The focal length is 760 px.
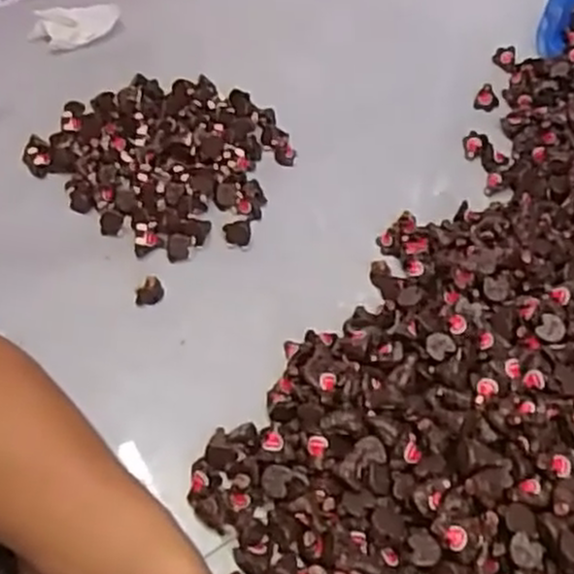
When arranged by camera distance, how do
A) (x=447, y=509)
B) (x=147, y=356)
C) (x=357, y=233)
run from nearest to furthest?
(x=447, y=509) < (x=147, y=356) < (x=357, y=233)

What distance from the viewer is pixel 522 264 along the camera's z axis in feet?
1.755

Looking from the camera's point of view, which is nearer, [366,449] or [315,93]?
[366,449]

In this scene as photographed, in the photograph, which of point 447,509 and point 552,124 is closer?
point 447,509

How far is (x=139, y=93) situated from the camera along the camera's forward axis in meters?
0.660

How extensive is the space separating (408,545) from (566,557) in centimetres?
8.5

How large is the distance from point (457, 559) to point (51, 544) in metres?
0.213

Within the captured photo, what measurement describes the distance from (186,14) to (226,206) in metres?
0.295

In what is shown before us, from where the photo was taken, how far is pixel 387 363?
507 millimetres

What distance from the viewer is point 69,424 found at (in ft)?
1.461

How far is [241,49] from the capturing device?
775 mm

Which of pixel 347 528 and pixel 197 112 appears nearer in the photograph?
pixel 347 528

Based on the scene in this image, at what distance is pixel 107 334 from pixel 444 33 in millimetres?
469

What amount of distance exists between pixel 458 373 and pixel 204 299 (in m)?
0.190

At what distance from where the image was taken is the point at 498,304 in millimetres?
536

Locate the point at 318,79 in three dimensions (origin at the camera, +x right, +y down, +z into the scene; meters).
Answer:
(0.033, -0.219, 0.780)

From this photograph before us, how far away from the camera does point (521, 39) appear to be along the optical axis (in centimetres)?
72.1

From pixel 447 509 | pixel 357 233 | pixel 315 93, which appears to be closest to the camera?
pixel 447 509

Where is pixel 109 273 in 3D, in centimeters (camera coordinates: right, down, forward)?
(-13.4, -1.2, 58.0)

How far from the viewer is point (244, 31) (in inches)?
31.19

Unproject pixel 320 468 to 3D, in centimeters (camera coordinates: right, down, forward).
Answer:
(2.0, 10.5, 47.0)

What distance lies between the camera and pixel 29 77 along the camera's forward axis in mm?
702

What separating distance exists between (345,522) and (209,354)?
148 millimetres
